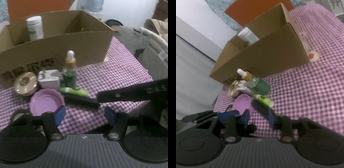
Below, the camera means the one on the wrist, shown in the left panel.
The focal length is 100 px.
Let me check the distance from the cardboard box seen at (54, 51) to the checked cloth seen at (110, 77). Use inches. My estimate is 6.4 inches.
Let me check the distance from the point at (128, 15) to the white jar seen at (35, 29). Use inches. My estimate is 84.6 inches.
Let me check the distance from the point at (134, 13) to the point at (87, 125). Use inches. My estimate is 94.6 inches.
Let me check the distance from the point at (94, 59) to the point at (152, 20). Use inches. My estimate is 24.8 inches.
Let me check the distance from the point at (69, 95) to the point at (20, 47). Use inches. My estimate is 5.5 inches.
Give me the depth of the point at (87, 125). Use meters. It's roughly 0.184 meters from the lens.
